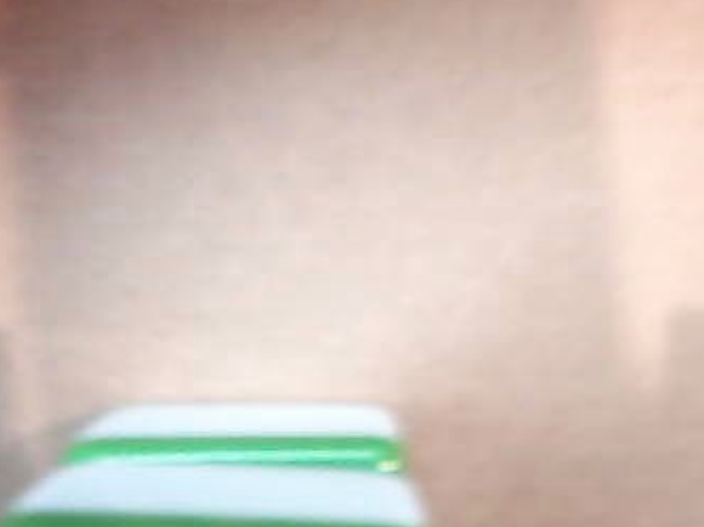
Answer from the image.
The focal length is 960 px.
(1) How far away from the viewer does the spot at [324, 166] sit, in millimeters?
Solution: 111mm
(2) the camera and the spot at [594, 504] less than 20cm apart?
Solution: yes
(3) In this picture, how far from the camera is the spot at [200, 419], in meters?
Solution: 0.101m
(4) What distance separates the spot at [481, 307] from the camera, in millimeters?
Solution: 112mm
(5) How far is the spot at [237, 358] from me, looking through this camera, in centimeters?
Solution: 11.2cm
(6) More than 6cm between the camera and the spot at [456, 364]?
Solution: yes
